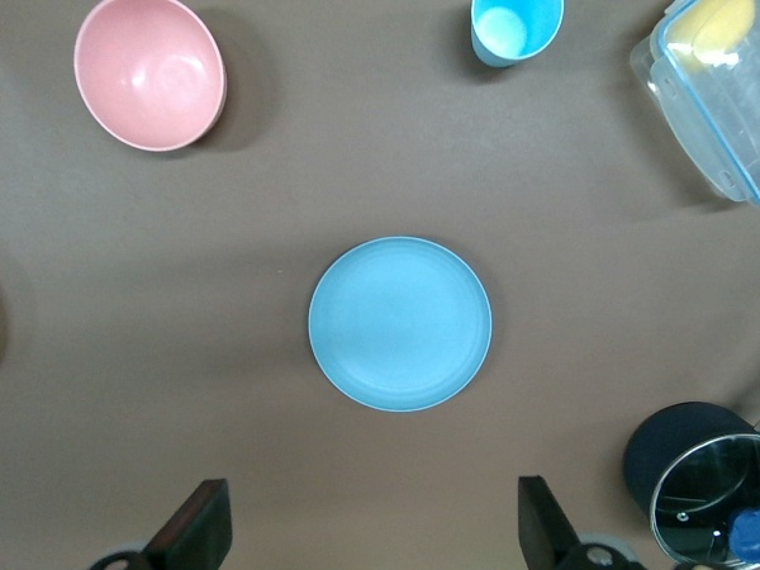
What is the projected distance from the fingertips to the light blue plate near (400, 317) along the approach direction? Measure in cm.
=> 39 cm
